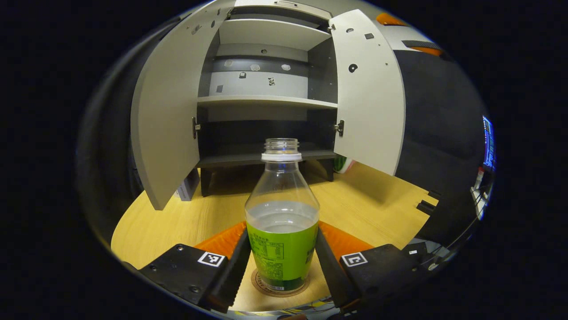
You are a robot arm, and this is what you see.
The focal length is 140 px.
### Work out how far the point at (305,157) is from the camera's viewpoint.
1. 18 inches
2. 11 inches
1.

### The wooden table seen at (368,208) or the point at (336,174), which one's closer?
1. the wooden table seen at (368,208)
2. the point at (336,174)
1.

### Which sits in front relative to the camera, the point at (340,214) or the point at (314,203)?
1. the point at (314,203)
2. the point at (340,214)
1.

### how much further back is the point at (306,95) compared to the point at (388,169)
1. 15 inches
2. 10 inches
1.

